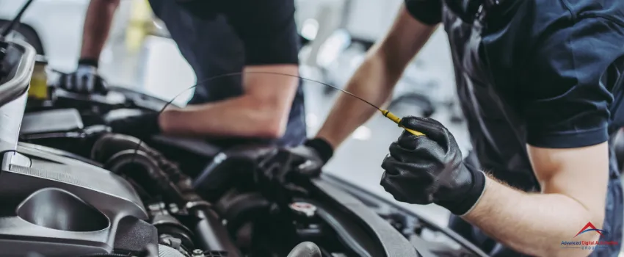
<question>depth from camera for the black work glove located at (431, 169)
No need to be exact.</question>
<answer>~105 cm</answer>
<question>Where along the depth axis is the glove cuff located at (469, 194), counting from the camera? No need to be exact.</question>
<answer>~113 cm</answer>
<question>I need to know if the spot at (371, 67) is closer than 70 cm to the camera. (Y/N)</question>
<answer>N</answer>
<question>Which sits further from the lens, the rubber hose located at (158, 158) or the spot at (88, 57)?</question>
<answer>the spot at (88, 57)</answer>
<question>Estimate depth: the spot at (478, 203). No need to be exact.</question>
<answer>~115 cm</answer>
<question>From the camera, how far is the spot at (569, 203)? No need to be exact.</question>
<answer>~116 cm</answer>
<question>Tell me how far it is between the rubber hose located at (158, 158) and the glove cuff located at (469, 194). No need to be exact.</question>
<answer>~62 cm</answer>
